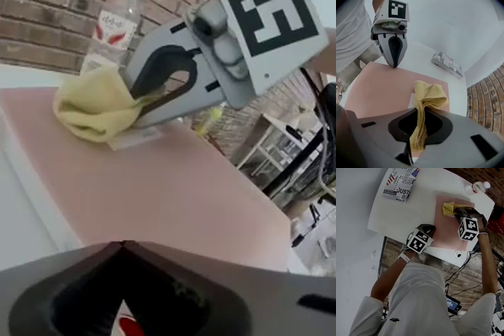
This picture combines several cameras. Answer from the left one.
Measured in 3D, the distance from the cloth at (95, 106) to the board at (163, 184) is 95 millimetres.
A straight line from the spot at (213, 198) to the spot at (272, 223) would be 92 millimetres long.
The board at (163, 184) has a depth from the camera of 178 millimetres.
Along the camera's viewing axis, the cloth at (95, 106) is 168 millimetres out.
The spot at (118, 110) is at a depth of 175 millimetres.
